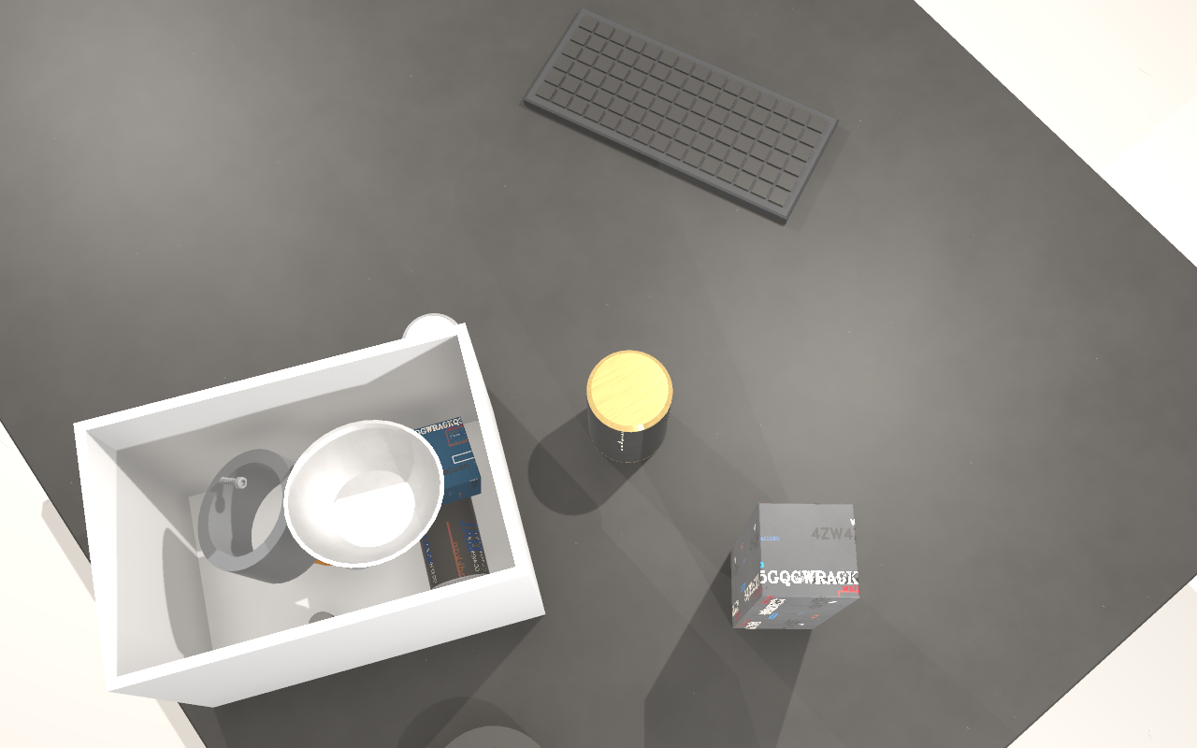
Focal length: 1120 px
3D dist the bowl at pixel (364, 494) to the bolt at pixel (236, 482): 10.2 cm.
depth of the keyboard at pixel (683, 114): 115.2 cm.
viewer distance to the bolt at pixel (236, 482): 87.9 cm.
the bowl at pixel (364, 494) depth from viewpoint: 87.8 cm.
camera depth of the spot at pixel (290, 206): 113.9 cm.
